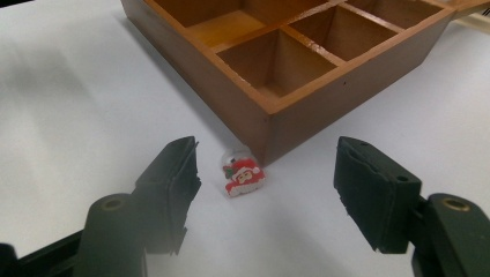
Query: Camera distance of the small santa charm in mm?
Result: 145
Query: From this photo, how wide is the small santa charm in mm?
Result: 19
